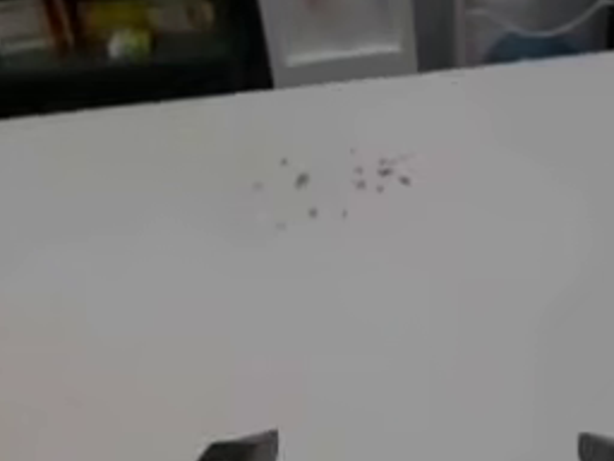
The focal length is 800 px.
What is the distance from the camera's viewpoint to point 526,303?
39.3cm

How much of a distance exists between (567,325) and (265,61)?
149.5 cm

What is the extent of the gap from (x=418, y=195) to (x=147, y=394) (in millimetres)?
206

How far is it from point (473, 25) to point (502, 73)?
4.012 ft

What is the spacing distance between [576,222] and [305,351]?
17.5 cm

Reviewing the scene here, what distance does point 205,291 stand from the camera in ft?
1.47

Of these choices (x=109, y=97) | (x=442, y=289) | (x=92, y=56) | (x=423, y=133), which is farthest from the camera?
(x=109, y=97)

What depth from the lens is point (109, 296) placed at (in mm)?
460

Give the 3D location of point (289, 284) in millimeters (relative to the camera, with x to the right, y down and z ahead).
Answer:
(-9, 30, 442)

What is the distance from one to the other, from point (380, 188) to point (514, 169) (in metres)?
0.09

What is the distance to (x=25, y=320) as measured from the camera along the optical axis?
455 millimetres

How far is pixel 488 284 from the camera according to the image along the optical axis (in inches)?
16.20

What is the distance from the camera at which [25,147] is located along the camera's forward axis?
0.64 m

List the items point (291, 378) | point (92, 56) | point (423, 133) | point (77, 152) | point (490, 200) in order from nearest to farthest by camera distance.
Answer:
point (291, 378)
point (490, 200)
point (423, 133)
point (77, 152)
point (92, 56)

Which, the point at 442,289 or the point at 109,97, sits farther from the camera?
the point at 109,97

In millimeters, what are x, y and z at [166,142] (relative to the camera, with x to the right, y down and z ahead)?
(-102, -64, 610)

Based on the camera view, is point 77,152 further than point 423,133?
Yes

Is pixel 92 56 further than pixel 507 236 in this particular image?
Yes

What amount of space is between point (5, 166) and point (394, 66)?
43.27 inches

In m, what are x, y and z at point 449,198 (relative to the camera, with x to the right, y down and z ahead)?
(0.089, -0.020, 0.487)

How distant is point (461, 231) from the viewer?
456mm

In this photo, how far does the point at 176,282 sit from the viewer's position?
460 millimetres

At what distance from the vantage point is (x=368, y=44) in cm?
159.8
